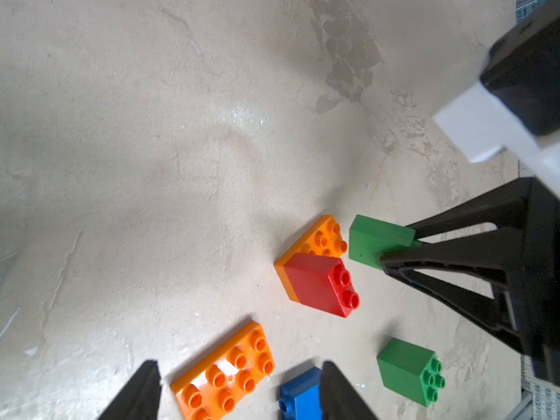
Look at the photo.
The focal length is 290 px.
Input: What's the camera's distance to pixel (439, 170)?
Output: 0.373 m
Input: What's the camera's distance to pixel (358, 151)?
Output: 0.270 m
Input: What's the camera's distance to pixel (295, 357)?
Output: 0.212 m
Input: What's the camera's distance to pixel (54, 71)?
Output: 0.122 m
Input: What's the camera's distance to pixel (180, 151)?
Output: 0.160 m
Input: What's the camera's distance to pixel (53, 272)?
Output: 0.119 m
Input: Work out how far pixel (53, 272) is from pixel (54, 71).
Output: 0.087 m
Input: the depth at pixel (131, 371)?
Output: 0.138 m
